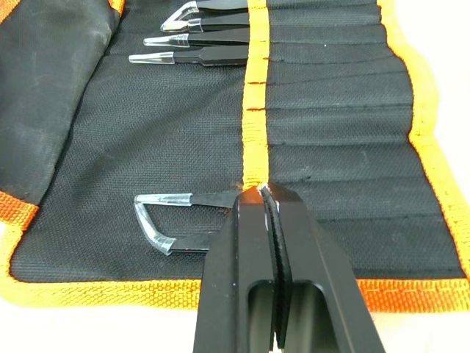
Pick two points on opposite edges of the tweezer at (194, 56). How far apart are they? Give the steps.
True size: about 6.1 cm
Edges: (128, 58), (247, 55)
Size in pixels = sqrt((247 - 128)^2 + (58 - 55)^2) = 119 px
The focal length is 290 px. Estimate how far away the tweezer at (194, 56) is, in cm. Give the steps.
Depth = focal length * true size / size in pixels = 290 * 6.1 / 119 = 14.9 cm
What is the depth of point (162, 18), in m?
0.17
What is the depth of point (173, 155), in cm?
11.9
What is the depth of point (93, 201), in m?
0.11
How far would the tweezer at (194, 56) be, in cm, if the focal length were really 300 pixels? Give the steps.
Depth = focal length * true size / size in pixels = 300 * 6.1 / 119 = 15.4 cm
